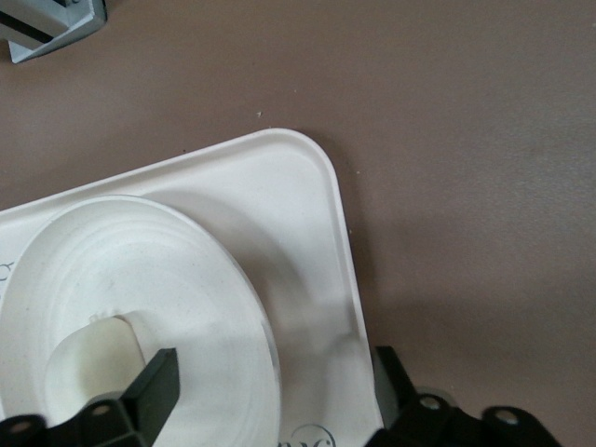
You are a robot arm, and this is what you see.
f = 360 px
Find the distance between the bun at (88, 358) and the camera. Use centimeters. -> 19.2 centimeters
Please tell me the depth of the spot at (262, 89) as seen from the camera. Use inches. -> 8.0 inches
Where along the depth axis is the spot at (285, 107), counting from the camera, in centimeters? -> 19.9 centimeters
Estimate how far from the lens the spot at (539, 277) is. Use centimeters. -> 16.1 centimeters
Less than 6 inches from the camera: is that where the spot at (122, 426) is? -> Yes
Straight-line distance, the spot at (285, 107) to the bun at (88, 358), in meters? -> 0.172 meters
